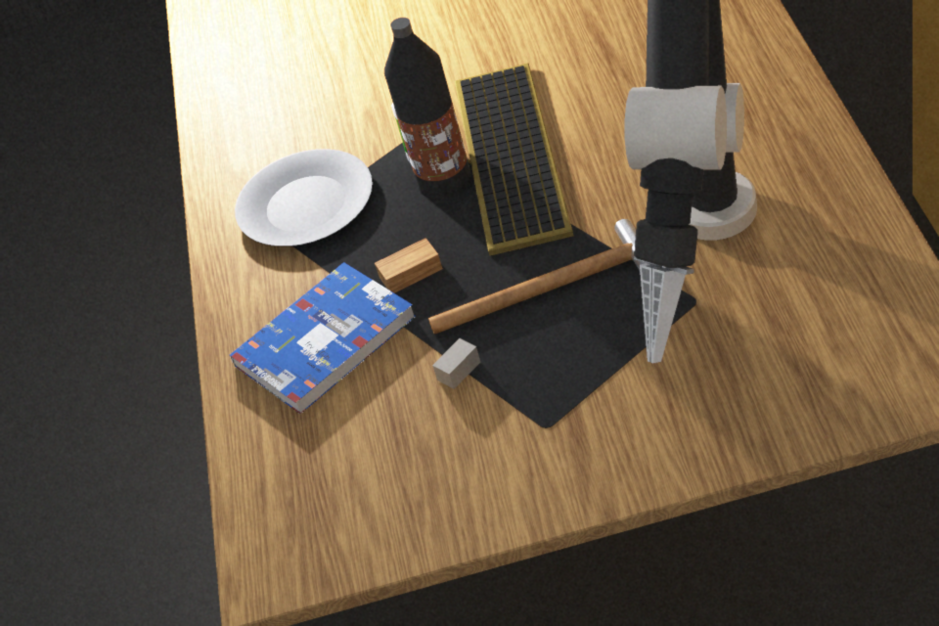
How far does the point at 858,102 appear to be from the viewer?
3748 mm

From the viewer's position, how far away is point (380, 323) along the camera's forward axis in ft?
7.46

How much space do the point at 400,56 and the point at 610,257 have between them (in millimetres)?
428

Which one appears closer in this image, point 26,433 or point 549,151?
point 549,151

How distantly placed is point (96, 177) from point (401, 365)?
215.3cm

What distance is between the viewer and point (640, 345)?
2.17 m

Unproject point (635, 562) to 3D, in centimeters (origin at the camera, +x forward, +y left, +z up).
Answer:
(297.3, -31.5, -47.5)

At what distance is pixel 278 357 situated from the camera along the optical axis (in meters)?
2.27

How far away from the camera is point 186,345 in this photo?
143.15 inches

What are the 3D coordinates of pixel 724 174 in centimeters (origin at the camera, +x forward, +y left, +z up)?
(223.6, -36.5, 19.8)

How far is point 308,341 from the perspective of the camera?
7.468 ft

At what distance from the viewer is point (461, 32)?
109.27 inches

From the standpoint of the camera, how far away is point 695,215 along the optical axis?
7.490ft

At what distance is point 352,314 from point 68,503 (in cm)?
134.0

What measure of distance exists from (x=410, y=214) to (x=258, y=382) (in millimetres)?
384

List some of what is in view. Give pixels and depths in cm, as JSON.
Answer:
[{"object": "block", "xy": [456, 363], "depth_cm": 217.8}, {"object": "bottle", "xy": [425, 114], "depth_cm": 235.1}]

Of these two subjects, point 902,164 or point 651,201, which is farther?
point 902,164

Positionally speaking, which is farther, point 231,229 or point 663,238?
point 231,229
